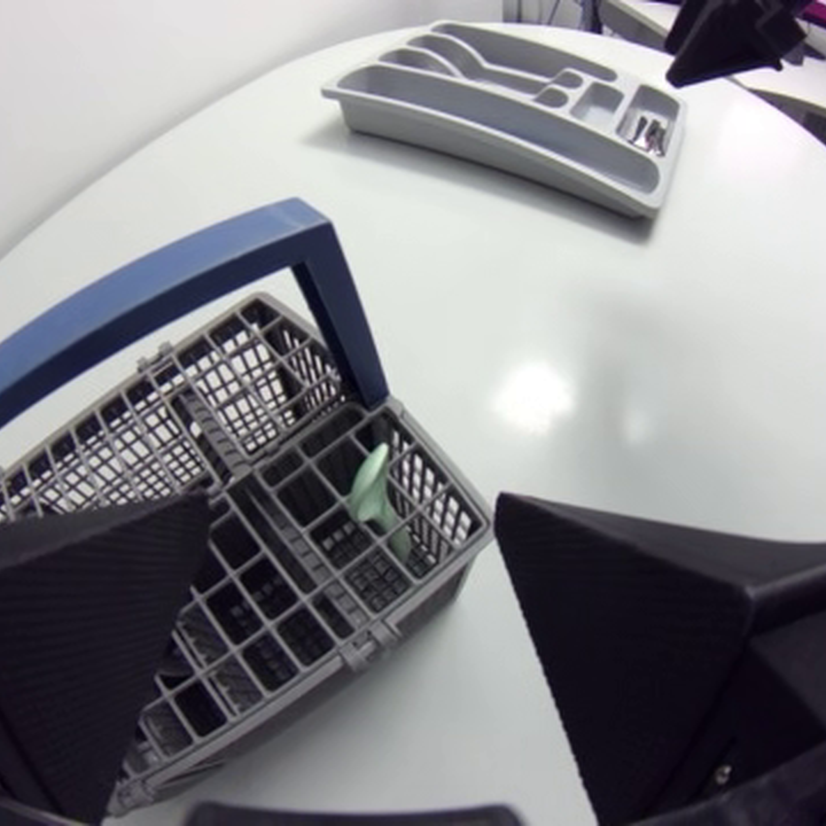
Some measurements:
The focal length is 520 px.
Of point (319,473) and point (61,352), point (61,352) is higher.
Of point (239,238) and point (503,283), point (503,283) is lower.
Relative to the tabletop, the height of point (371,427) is 118mm.
